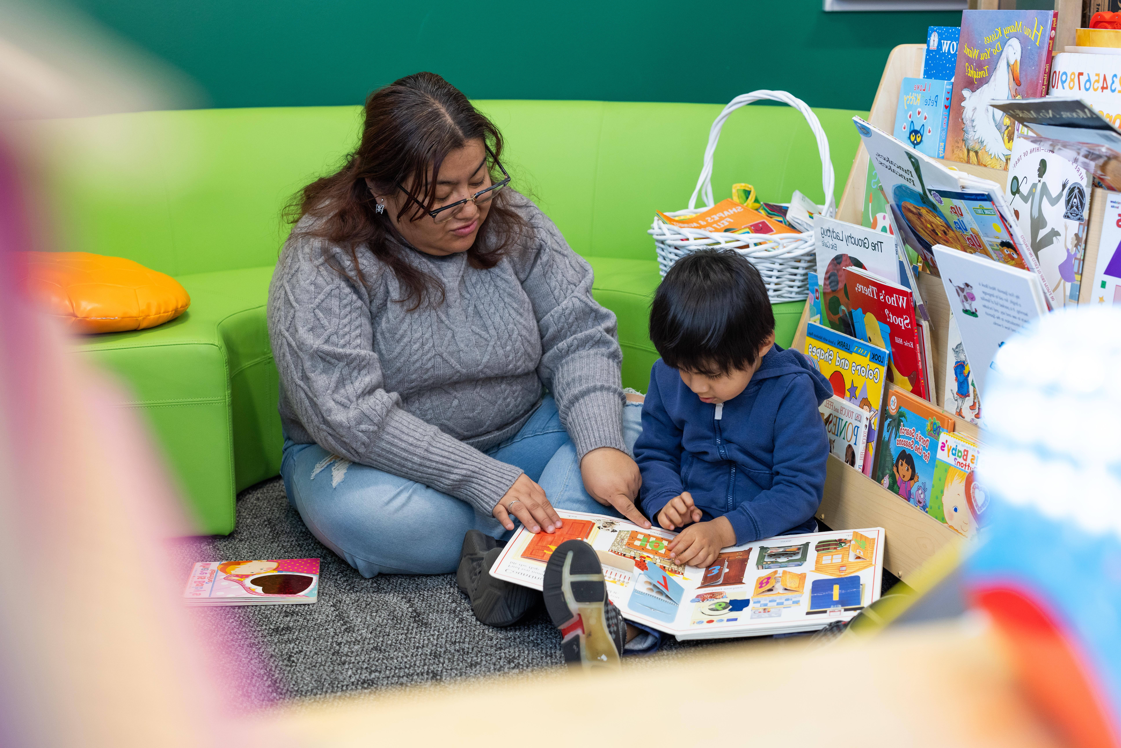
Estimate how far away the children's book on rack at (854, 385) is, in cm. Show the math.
Opposite edges: (807, 325), (873, 461)
Real size ≈ 26.3 cm
Apparent size = √((873 - 807)² + (461 - 325)²) = 151 px
Focal length ≈ 860 px
Depth = focal length × real size / apparent size = 860 × 26.3 / 151 = 149.8 cm
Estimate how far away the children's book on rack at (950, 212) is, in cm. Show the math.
Opposite edges: (853, 118), (1055, 306)
Real size ≈ 37.2 cm
Apparent size = √((1055 - 853)² + (306 - 118)²) = 276 px
Depth = focal length × real size / apparent size = 860 × 37.2 / 276 = 115.9 cm
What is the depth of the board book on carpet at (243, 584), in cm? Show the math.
Opposite edges: (186, 584), (318, 581)
Real size ≈ 23.6 cm
Apparent size = √((318 - 186)² + (584 - 581)²) = 132 px
Depth = focal length × real size / apparent size = 860 × 23.6 / 132 = 153.8 cm
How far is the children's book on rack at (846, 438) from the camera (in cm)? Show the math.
Opposite edges: (833, 395), (860, 471)
Real size ≈ 14.1 cm
Apparent size = √((860 - 833)² + (471 - 395)²) = 81 px
Depth = focal length × real size / apparent size = 860 × 14.1 / 81 = 149.7 cm
